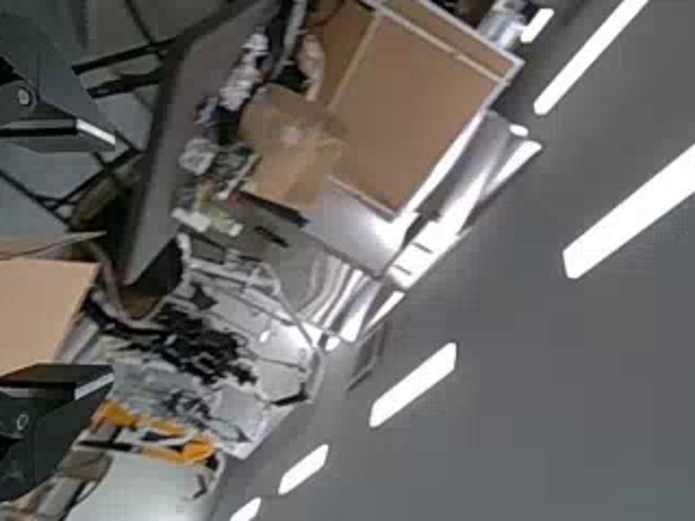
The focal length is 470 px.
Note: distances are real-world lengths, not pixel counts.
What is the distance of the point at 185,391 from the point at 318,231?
1963mm

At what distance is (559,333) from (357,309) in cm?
387.0

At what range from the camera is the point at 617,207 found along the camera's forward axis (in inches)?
117.72

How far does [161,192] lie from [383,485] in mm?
3326

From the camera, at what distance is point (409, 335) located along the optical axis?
4928mm

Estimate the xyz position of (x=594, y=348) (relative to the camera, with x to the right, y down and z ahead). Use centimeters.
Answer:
(128.1, 46.0, 253.6)

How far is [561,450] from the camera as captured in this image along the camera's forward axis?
7.751 feet

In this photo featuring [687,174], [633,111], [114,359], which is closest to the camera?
[687,174]

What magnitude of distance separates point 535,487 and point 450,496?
0.714 m

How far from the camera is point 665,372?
82.37 inches

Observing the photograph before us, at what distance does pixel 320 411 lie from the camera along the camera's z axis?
6268 mm

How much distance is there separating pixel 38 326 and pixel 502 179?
15.326 feet

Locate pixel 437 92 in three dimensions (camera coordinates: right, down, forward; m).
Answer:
(0.689, -1.304, 3.673)

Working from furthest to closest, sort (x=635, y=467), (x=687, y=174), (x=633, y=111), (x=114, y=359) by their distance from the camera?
(x=114, y=359), (x=633, y=111), (x=687, y=174), (x=635, y=467)

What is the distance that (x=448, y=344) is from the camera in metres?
4.036

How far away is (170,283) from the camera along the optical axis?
1.962 m

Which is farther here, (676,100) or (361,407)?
(361,407)

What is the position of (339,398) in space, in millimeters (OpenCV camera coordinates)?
(-105, 1707, 5829)

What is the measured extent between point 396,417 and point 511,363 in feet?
4.721

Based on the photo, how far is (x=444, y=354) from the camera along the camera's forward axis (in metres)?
3.987

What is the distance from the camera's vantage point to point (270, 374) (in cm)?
632.1

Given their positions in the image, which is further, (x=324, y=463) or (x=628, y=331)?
(x=324, y=463)

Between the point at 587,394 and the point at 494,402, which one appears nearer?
the point at 587,394
